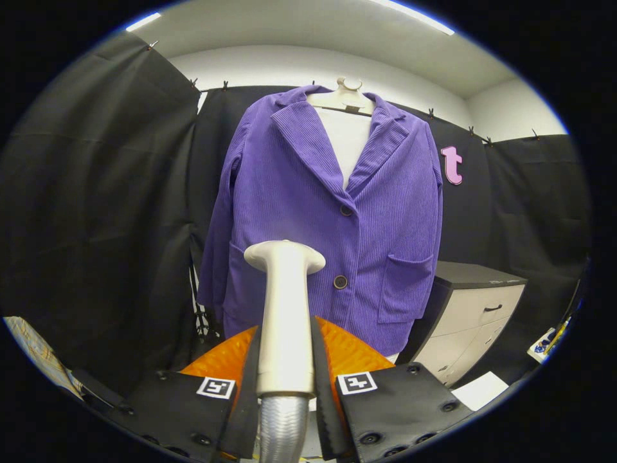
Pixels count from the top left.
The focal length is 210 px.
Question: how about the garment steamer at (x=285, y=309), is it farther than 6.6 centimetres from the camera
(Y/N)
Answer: Y

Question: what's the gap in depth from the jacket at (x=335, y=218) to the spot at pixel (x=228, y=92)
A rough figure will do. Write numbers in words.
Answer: seventy centimetres

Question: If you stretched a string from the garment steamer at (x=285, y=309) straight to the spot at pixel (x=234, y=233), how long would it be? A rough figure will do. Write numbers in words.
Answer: twenty-five centimetres

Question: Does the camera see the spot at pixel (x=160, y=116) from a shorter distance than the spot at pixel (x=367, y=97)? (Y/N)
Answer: N

